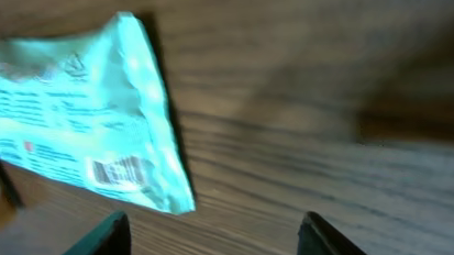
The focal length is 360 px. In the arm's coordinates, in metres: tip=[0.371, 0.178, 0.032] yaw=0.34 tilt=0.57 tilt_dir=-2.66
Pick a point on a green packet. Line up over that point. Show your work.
Green packet: at (67, 92)
Where the gripper would land: (276, 150)
Offset right in the picture ≈ -0.097 m
Offset up in the picture ≈ 0.001 m
Picture right, in the arm's axes = (cos(yaw), sin(yaw)) = (cos(0.34), sin(0.34)) = (0.943, 0.333)
Picture up, in the arm's axes = (-sin(yaw), cos(yaw)) = (-0.333, 0.943)
Move = offset right · picture right + offset up · picture up = -0.097 · (0.943, 0.333) + 0.001 · (-0.333, 0.943) = (-0.092, -0.031) m
Target = tip + move = (0.371, 0.178) + (-0.092, -0.031) = (0.279, 0.147) m
Distance to move = √((-0.092)² + (-0.031)²) = 0.097 m
Lined up already (within 0.02 m)? 0.097 ≥ 0.02, so no
